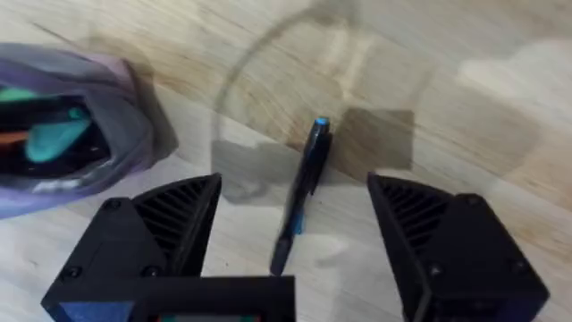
The pen located at x=299, y=201 appears at a camera distance of 23.6 centimeters.
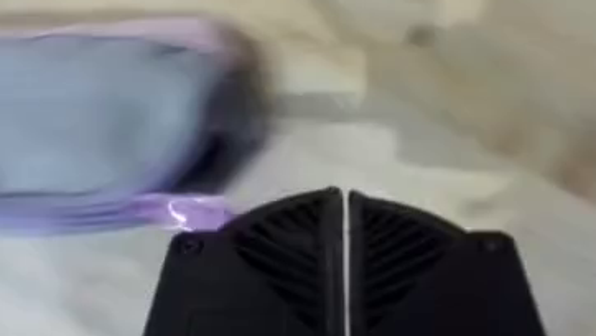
The spot at x=516, y=76 appears at a camera distance of 25.5 centimeters.
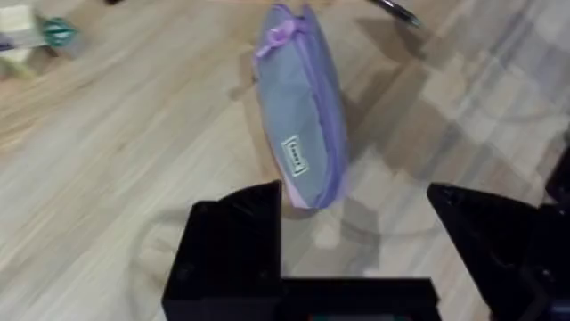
The pouch located at x=299, y=116 appears at a camera distance of 32.4 centimeters.
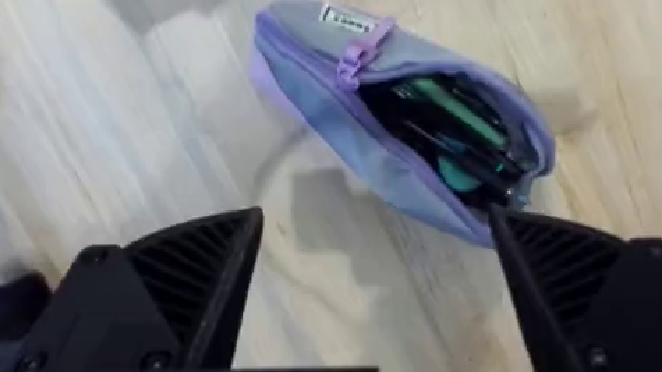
The bag located at x=386, y=110 appears at a camera distance of 31.3 centimeters.
